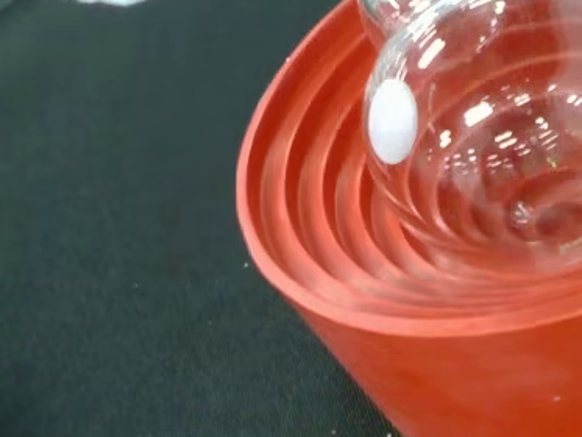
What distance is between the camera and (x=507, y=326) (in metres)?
0.121

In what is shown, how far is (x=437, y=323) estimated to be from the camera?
0.126 meters

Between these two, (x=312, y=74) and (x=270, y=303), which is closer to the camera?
(x=312, y=74)

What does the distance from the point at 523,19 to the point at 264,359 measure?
0.312 ft

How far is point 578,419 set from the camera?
13.4cm

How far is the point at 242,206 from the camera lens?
161mm

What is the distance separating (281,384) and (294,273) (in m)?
0.055

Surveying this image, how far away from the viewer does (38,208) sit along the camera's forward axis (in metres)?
0.287

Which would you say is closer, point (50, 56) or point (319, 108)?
point (319, 108)

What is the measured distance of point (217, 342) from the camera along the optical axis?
0.215 meters

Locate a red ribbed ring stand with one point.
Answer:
(518, 347)

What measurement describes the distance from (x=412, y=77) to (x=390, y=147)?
0.011m

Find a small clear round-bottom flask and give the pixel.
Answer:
(507,83)

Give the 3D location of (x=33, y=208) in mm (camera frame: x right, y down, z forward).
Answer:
(-79, -3, 288)

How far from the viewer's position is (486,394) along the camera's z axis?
134mm

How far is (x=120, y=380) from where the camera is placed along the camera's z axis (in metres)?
0.222

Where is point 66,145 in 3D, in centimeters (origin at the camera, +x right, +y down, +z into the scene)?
(-7.2, -2.3, 30.3)

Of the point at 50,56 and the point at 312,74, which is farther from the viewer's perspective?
the point at 50,56

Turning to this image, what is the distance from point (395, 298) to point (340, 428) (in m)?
0.052
